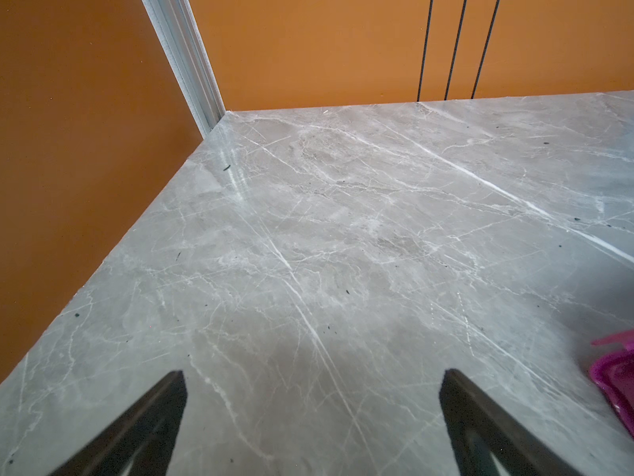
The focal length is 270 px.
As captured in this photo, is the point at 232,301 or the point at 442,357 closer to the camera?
the point at 442,357

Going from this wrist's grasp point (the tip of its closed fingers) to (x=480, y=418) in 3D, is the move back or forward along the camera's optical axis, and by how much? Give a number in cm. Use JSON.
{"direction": "back", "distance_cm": 1.7}

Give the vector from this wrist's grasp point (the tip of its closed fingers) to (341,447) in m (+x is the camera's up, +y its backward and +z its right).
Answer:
(-0.053, -0.047, 0.015)

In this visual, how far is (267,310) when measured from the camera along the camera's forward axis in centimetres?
19.8

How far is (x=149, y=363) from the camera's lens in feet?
0.604

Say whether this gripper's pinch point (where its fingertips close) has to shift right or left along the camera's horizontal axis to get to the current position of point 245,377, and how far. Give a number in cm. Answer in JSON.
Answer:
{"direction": "left", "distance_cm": 4.4}

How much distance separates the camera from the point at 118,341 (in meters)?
0.198

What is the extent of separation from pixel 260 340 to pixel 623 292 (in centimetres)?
23.8

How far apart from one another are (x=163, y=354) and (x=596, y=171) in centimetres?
39.0

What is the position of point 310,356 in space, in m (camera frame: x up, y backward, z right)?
(-0.071, -0.173, -0.004)

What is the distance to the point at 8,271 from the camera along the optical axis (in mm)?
231

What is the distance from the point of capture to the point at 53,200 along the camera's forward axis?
0.856ft

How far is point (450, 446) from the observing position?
0.136 m

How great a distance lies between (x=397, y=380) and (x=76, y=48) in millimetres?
412

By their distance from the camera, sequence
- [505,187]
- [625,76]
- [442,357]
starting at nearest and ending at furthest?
1. [442,357]
2. [505,187]
3. [625,76]

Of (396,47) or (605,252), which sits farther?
(396,47)

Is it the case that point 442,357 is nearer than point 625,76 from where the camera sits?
Yes

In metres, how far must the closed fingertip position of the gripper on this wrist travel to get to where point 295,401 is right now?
0.075

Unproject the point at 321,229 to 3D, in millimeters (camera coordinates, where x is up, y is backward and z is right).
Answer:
(7, -244, 3)

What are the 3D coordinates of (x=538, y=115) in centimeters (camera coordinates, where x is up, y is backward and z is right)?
(13.6, -31.6, 26.2)

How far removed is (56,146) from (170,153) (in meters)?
0.148

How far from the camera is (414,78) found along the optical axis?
378 millimetres

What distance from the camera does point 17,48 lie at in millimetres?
227

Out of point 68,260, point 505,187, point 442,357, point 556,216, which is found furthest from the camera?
point 68,260

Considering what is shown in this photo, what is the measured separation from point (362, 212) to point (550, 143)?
0.216 m

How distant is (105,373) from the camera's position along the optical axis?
0.601ft

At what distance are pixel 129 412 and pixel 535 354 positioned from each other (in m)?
0.198
